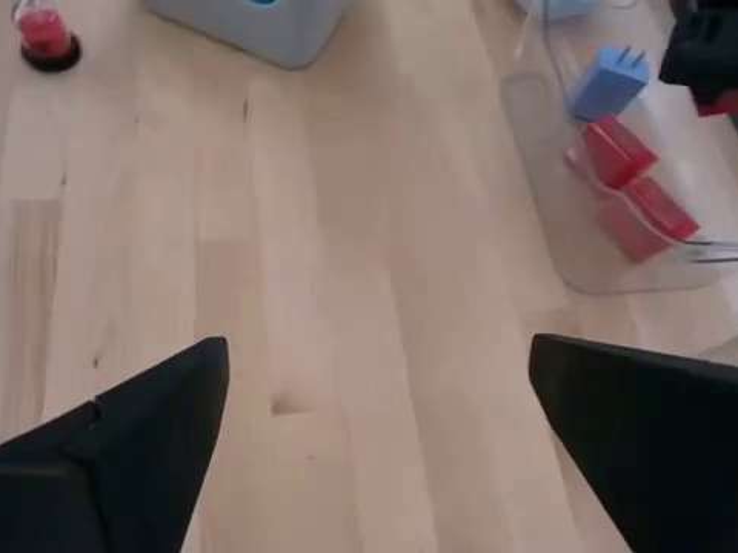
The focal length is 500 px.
- In this photo, is the red block seen at (623, 158) on the left or the right side of the gripper?
- right
- In this gripper-camera shot, is the blue block seen at (612, 82) positioned within 20 centimeters of the fingertips, measured point to point? Reply YES or NO.
- NO
- Would 20 centimeters of travel straight ahead put the fingertips short of the red block seen at (623, 158)? Reply YES or NO.
- YES
